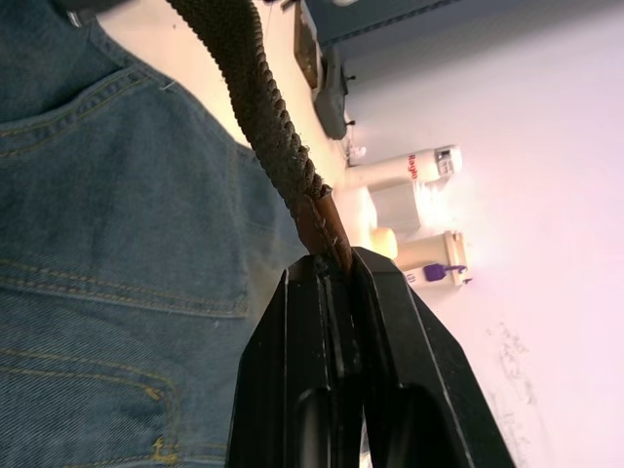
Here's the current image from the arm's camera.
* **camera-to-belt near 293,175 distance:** 9.0 cm
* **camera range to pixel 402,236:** 71.9 cm
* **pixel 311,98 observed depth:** 66.3 cm
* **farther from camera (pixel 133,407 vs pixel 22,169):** Pixel 133,407
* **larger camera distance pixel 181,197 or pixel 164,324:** Pixel 181,197
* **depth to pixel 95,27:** 21.3 cm
